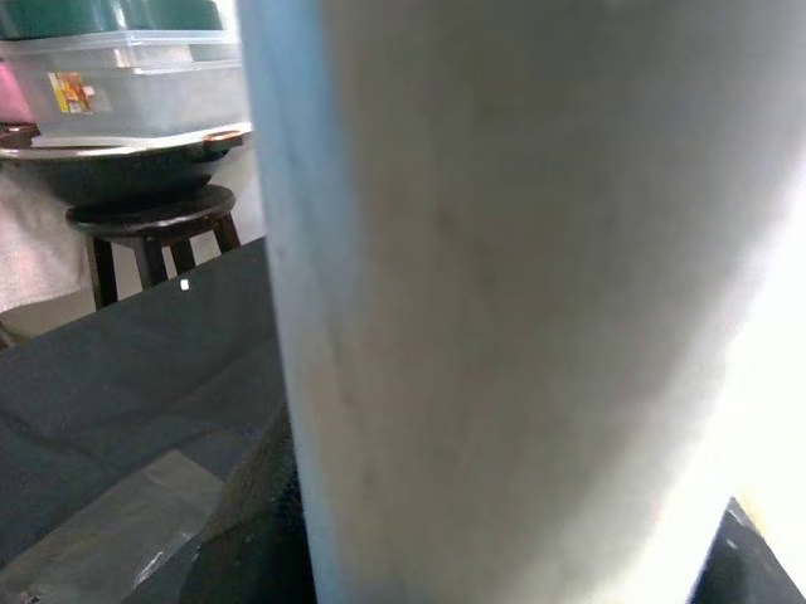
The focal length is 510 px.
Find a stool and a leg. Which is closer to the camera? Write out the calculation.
Stool: pixel (166, 225), depth ≈ 84.5 cm
Leg: pixel (180, 251), depth ≈ 93.5 cm
Depths: 84.5 < 93.5
Answer: stool
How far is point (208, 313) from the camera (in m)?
0.447
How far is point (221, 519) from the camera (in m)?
0.065
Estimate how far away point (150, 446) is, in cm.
30.1
